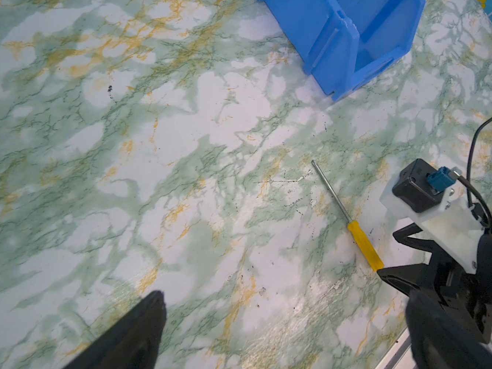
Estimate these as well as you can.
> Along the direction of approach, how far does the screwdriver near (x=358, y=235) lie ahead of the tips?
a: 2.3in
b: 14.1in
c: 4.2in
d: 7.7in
d: 7.7in
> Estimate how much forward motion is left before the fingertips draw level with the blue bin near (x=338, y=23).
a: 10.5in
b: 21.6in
a: 10.5in
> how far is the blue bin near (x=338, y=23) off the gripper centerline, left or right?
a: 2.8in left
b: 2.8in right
b: 2.8in right
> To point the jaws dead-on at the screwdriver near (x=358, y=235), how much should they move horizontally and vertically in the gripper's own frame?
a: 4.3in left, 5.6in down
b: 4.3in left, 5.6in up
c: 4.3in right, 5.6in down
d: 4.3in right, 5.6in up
c: 4.3in right, 5.6in down
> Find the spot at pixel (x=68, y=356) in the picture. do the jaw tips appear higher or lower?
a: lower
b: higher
b: higher
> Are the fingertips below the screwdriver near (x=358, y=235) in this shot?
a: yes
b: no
a: yes
